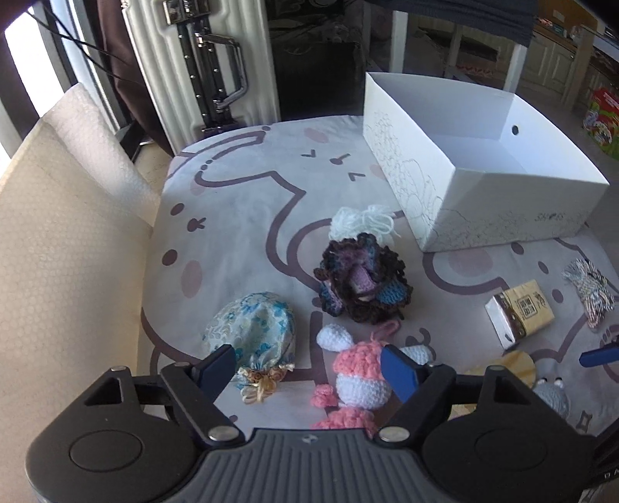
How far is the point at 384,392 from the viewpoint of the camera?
7.72 inches

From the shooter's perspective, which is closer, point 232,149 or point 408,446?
point 408,446

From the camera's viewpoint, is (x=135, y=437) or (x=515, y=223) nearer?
(x=135, y=437)

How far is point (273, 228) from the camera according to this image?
31.0 centimetres

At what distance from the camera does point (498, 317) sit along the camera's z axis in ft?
0.751

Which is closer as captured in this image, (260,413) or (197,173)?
(260,413)

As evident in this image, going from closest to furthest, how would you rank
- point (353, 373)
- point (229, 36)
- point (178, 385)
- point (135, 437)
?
point (135, 437), point (178, 385), point (353, 373), point (229, 36)

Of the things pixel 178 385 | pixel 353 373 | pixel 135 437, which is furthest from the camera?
pixel 353 373

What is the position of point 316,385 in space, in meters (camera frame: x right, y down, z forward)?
(0.002, 0.086, 0.218)

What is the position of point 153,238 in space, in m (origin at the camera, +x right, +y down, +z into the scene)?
(-0.197, -0.046, 0.314)

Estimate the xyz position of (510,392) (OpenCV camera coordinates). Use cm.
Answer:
(6.3, 3.8, 7.2)

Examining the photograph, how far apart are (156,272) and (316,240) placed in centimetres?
17.9

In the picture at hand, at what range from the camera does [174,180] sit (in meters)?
0.370

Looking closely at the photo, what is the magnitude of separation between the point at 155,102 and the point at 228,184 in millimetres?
215

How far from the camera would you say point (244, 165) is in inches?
14.83

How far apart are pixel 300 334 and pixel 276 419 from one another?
0.074 m

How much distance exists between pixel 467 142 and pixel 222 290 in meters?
0.443

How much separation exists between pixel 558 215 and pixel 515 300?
13.8 centimetres

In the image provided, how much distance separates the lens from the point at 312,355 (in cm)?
23.2

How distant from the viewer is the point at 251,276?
278 millimetres

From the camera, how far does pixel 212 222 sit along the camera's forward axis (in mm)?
319

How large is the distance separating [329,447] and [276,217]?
28.6 centimetres

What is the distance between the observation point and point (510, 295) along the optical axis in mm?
230
